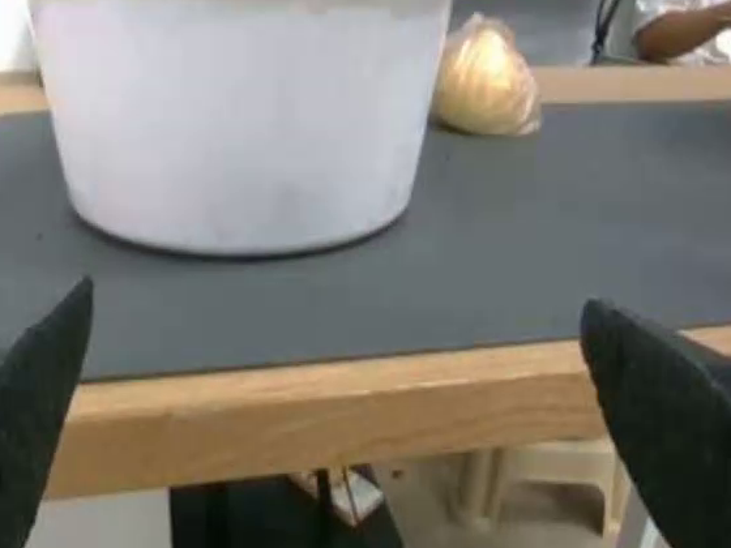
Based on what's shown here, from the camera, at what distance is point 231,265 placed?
299mm

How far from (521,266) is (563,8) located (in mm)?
3371

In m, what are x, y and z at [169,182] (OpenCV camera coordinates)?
(-0.088, -0.031, 0.278)

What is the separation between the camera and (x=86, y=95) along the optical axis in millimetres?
272

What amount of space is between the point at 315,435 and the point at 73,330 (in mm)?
130

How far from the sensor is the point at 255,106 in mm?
268

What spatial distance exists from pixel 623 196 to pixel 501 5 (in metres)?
3.067

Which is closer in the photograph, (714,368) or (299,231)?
(714,368)

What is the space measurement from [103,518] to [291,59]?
2.878ft

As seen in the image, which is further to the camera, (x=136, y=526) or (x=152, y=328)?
(x=136, y=526)

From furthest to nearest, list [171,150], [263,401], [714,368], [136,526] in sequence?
[136,526] > [171,150] > [263,401] > [714,368]

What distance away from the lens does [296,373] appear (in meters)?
0.238

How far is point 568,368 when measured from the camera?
26.1 cm

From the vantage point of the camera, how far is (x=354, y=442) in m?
0.242

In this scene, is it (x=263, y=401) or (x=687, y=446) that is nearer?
(x=687, y=446)

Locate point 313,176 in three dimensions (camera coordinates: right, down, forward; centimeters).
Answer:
(-2.4, -3.3, 29.4)

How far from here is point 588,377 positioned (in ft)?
0.858

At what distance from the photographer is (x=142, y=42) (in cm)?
25.3

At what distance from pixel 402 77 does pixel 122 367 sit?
16.3cm

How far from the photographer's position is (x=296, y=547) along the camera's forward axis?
3.969ft

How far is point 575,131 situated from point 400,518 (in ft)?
3.126

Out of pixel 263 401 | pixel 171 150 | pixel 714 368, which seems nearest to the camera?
pixel 714 368

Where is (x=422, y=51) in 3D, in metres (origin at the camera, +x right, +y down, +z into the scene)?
(0.026, -0.078, 0.309)
